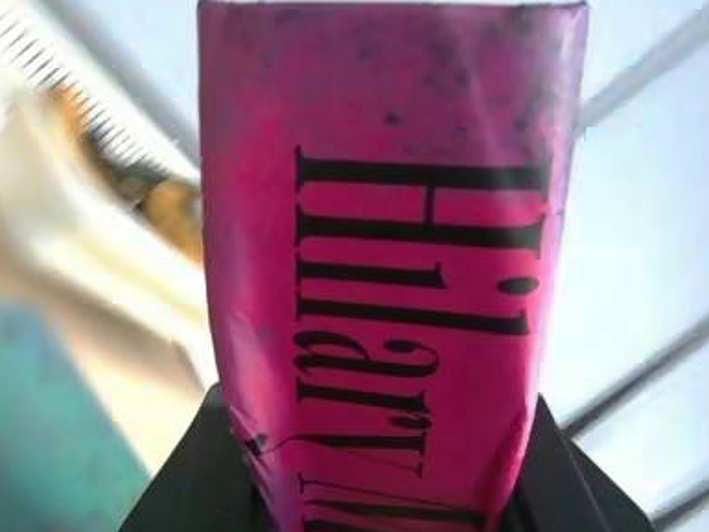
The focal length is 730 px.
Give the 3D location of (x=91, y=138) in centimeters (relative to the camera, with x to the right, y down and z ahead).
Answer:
(-19.8, -9.6, 54.2)

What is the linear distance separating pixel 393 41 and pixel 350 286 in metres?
0.018

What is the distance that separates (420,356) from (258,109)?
2.3 cm

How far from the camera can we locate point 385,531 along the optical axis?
2.50 inches

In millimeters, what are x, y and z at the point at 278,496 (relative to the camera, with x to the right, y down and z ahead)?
(-7, 21, 63)

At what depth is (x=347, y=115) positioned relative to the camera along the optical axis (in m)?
0.056

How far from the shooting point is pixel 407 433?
0.060 metres

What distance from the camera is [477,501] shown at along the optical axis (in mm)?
62

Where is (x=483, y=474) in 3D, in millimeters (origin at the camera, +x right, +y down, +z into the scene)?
(11, 18, 61)

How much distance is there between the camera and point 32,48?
477 mm

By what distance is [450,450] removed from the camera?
6.0 centimetres

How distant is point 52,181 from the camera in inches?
10.77

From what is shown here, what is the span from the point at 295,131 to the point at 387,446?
27mm

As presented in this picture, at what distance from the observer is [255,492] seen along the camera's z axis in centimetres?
6.5

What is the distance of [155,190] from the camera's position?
0.466m

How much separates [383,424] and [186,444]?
0.86 inches
